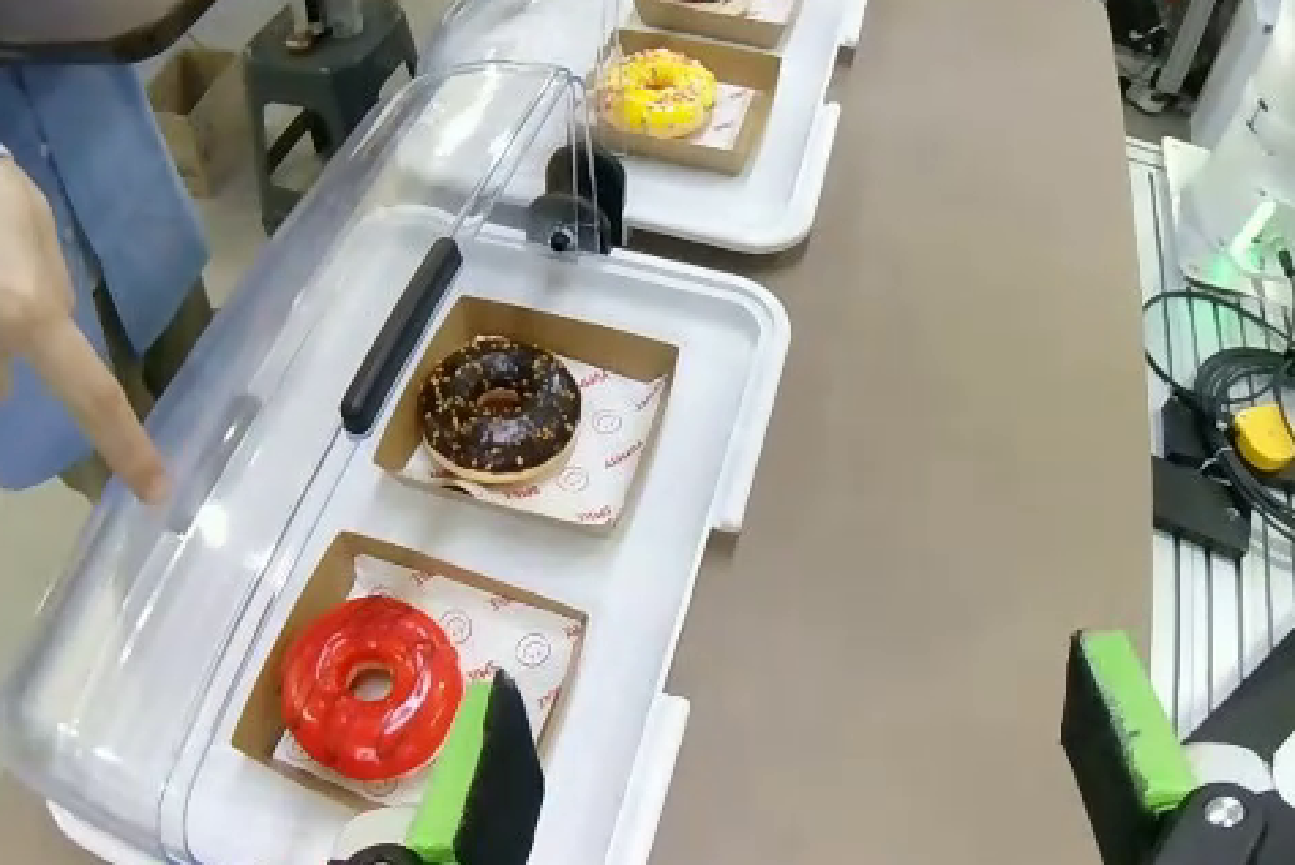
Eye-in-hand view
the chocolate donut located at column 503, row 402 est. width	8.9 centimeters
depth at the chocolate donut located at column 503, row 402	54.9 centimeters
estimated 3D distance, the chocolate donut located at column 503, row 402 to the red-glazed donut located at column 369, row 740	20.6 centimeters
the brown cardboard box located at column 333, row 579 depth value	48.6 centimeters
